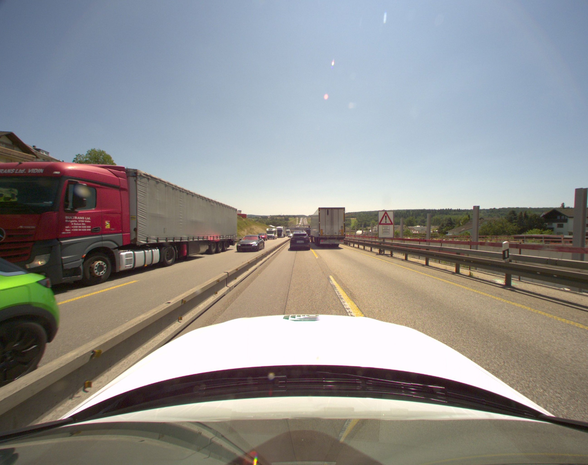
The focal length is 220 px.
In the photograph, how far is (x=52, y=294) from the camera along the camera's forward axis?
2559 millimetres

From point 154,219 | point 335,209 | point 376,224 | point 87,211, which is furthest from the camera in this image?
point 335,209

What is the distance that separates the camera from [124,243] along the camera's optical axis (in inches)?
306

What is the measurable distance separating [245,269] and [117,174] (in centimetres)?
569

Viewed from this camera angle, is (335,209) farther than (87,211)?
Yes

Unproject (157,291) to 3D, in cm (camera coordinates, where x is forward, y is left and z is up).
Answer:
(568, 364, -154)

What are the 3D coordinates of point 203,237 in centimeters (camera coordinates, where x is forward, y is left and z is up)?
(1409, 608, -42)

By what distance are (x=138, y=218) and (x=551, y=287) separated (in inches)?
528

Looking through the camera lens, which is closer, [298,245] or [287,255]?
[287,255]

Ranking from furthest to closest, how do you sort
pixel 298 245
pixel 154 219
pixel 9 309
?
pixel 298 245, pixel 154 219, pixel 9 309

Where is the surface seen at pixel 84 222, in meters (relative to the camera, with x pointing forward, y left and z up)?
(6.41, 6.23, 0.26)

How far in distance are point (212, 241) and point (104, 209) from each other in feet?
31.1

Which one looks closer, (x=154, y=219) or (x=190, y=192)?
(x=154, y=219)

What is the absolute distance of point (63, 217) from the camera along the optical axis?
619cm

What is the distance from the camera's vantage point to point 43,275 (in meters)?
2.56

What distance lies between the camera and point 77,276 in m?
2.90

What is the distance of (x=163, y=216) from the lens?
9.97 metres

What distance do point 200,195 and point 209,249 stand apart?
3.73 meters

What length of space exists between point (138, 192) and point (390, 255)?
1399 cm

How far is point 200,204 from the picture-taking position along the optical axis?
13.8 m

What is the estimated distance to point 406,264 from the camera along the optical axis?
407 inches

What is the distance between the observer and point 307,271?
852cm

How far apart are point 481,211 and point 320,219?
1196 cm
